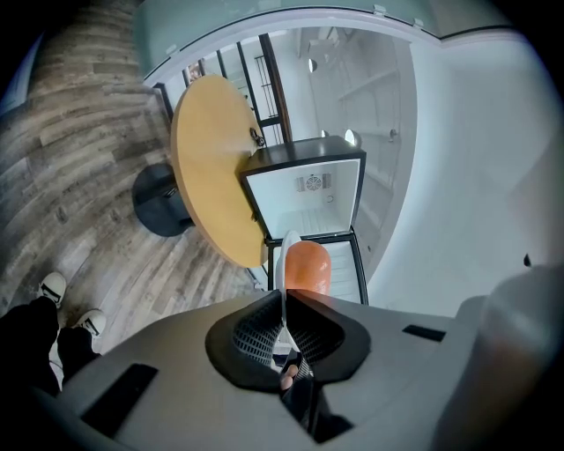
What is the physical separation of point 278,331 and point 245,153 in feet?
2.23

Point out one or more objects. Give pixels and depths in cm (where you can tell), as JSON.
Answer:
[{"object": "sausage", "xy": [307, 266], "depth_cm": 12.1}, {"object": "plate", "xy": [284, 291]}]

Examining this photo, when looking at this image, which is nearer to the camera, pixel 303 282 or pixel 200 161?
pixel 303 282

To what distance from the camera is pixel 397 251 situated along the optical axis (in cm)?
169.7

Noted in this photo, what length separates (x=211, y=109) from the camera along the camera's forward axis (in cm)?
32.1

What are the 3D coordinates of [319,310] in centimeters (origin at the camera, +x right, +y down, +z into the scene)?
(2.3, 5.3, 7.2)

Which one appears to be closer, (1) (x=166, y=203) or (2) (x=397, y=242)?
(1) (x=166, y=203)

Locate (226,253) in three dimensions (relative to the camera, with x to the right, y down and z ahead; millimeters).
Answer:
(-172, 88, 387)

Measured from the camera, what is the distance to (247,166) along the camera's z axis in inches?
19.69

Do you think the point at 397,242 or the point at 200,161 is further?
the point at 397,242

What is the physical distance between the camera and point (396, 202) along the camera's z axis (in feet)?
4.44

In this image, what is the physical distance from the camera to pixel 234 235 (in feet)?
1.46

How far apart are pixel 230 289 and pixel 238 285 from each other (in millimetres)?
205

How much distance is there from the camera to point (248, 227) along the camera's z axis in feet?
1.85

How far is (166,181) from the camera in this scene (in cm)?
51.7

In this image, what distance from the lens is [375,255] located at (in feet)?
6.67

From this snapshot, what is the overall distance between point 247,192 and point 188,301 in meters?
1.03

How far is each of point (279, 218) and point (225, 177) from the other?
467 millimetres
